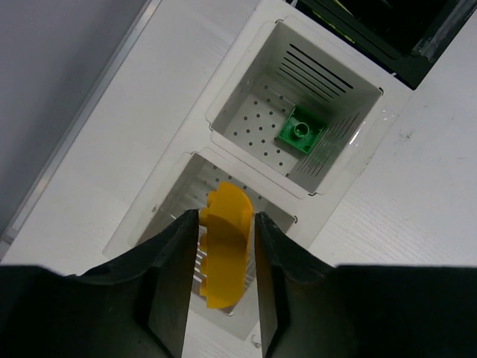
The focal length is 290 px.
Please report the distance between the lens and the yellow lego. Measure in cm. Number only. 13.6
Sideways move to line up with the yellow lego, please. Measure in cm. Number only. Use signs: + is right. 0.2
